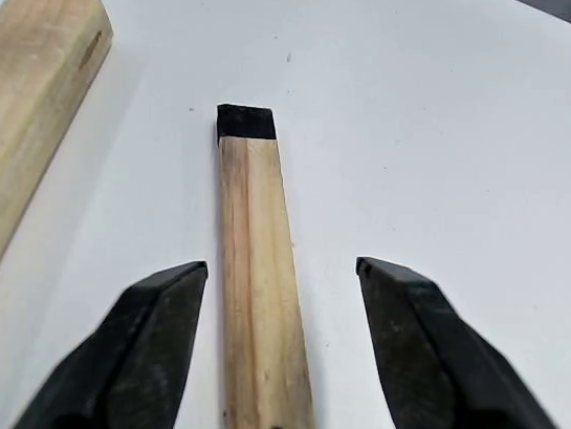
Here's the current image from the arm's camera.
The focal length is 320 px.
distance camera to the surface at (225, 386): 4.3 in.
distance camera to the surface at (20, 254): 4.7 in.
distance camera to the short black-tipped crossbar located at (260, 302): 4.5 in.
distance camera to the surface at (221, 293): 5.0 in.
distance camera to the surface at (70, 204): 5.3 in.
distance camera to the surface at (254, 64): 7.8 in.
